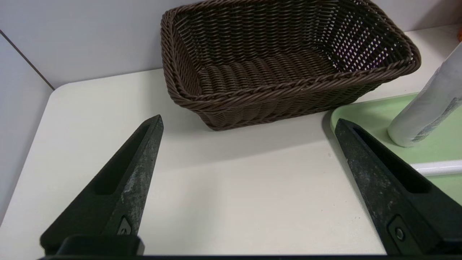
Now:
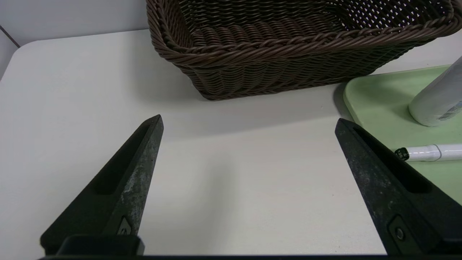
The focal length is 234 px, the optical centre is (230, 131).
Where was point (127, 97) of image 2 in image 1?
hidden
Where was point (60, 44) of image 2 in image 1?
[86, 85]
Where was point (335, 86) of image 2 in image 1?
[323, 113]
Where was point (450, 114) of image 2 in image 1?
[421, 136]
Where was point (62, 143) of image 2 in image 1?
[93, 172]
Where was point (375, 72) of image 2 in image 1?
[357, 101]
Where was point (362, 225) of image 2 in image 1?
[347, 236]
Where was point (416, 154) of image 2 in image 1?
hidden
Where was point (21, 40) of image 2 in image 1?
[55, 83]
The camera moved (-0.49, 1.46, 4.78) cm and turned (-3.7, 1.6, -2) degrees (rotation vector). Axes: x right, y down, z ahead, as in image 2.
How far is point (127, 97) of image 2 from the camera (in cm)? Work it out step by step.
In image 1: hidden, so can't triangulate
Depth by eye ≈ 29.1 cm
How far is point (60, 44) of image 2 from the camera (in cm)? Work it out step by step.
In image 1: (86, 85)
Lens distortion: small
With the camera's turn undone = (86, 85) rotated by (3.7, -1.6, 2) degrees = (76, 63)
Shift in y = 63 - 44 = 19 px
Pixels from centre = 63 - 131 = -68 px
Depth = (focal length · move down - pixels from centre · move ahead) / shift = (234 · 1.46 - (-68) · 4.78) / 19 = (341.64 - (-325.04)) / 19 = 666.68 / 19 = 35.1 cm
